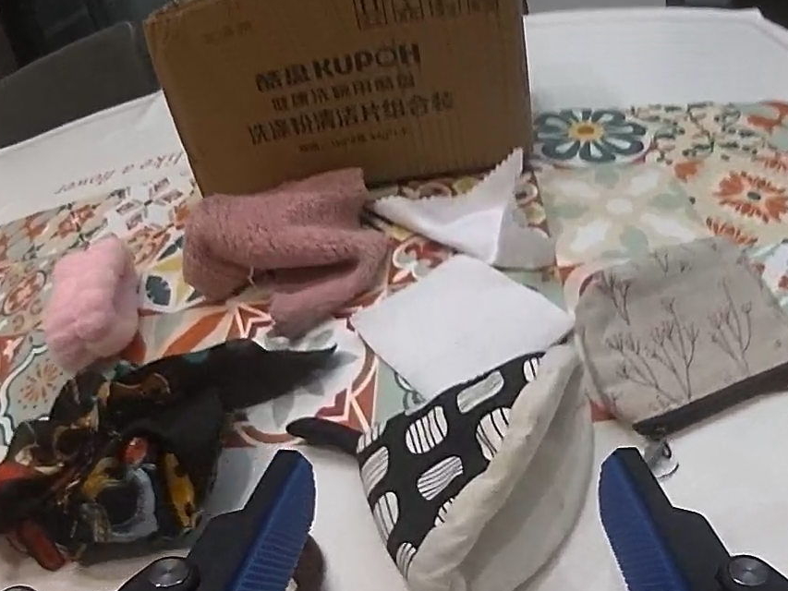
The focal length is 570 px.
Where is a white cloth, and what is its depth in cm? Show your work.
Location: (454, 325)
Edges: (390, 366), (526, 287)
Apparent size = √((526 - 390)² + (366 - 287)²) = 157 px
Real size ≈ 7.7 cm
Depth = focal length × real size / apparent size = 570 × 7.7 / 157 = 28.0 cm
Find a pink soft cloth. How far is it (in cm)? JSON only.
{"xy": [300, 229], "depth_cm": 29.8}
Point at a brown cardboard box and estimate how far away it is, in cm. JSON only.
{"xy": [382, 58], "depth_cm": 31.1}
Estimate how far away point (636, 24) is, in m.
0.594
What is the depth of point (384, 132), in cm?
34.6
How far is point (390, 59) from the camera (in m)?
0.312
